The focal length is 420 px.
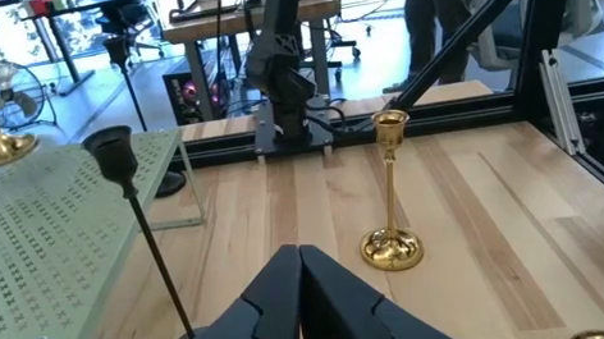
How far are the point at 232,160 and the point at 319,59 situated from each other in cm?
131.1

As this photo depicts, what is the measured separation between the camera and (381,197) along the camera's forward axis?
0.571m

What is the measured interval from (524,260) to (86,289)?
0.417 metres

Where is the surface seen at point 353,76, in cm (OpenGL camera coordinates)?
(39.3, 72.5, -333.5)

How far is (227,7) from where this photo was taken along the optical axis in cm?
188.0

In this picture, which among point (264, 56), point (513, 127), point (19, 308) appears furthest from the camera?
point (513, 127)

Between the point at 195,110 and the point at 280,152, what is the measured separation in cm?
196.9

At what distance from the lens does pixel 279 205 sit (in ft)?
1.919

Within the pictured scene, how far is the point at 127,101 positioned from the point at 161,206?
3.213 m

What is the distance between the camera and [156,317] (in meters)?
0.431

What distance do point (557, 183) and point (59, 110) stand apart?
396.7 cm

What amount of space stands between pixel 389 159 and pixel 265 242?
7.72 inches

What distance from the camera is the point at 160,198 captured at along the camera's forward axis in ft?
2.094

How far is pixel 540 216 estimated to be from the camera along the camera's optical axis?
0.500 meters

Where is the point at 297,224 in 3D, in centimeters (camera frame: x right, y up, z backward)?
(-0.7, -7.2, -54.2)

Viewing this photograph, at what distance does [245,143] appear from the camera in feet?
2.378

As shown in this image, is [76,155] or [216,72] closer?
[76,155]

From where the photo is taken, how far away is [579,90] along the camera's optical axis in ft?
2.360

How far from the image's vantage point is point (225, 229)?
0.550 meters

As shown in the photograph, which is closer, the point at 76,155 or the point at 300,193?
the point at 76,155

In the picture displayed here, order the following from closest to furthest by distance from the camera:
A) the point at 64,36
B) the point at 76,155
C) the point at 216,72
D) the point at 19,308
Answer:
1. the point at 19,308
2. the point at 76,155
3. the point at 216,72
4. the point at 64,36

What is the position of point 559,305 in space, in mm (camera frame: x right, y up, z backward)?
(235, -125, -393)

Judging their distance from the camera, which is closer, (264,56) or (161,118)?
(264,56)
